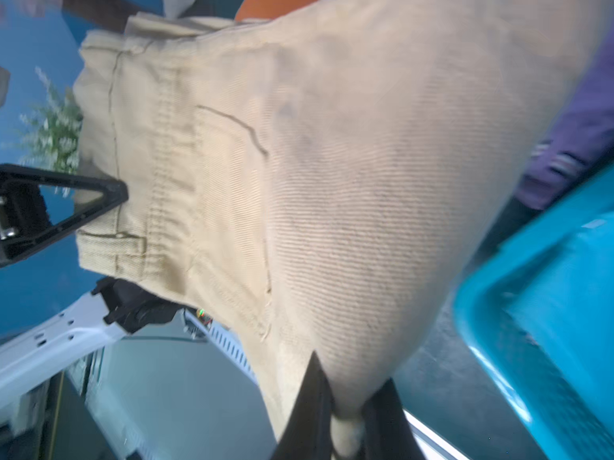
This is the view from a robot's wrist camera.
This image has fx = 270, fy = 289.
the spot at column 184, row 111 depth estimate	8.0 inches.
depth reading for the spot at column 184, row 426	21.7 inches.
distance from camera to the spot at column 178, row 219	8.6 inches.
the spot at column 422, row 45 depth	3.6 inches.
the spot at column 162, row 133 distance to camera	8.3 inches.
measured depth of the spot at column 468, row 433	11.3 inches.
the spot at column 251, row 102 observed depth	6.6 inches.
